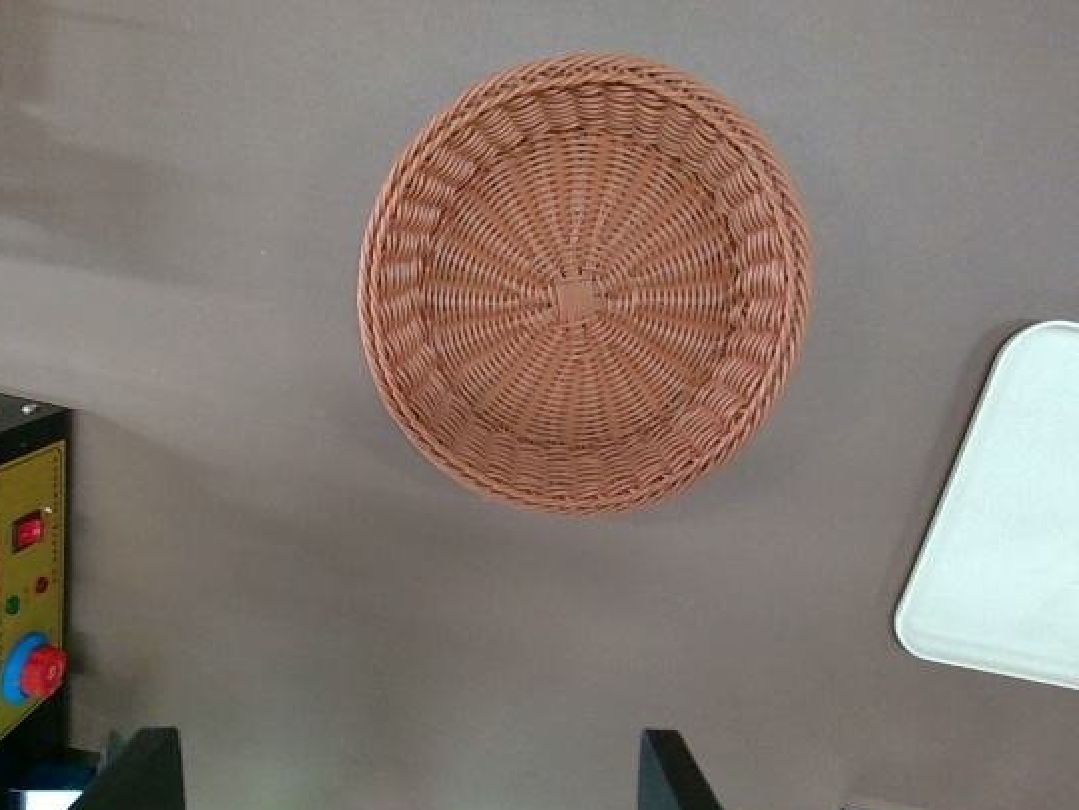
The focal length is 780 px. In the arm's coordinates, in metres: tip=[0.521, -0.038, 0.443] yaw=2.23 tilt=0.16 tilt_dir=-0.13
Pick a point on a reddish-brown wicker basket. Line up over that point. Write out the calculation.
Reddish-brown wicker basket: at (586, 281)
Where the gripper would land: (519, 403)
Gap right in the image ≈ 0.047 m
Gap up in the image ≈ 0.086 m
Image right, in the arm's axes = (cos(yaw), sin(yaw)) = (cos(2.23), sin(2.23)) = (-0.612, 0.790)
Image up, in the arm's axes = (-sin(yaw), cos(yaw)) = (-0.790, -0.612)
Move = gap right × image right + gap up × image up = 0.047 × (-0.612, 0.790) + 0.086 × (-0.790, -0.612) = (-0.097, -0.016) m
Goal = tip + move = (0.521, -0.038) + (-0.097, -0.016) = (0.424, -0.054) m
Distance to move = √((-0.097)² + (-0.016)²) = 0.098 m
Lined up to begin with (within 0.02 m)? 0.098 ≥ 0.02, so no
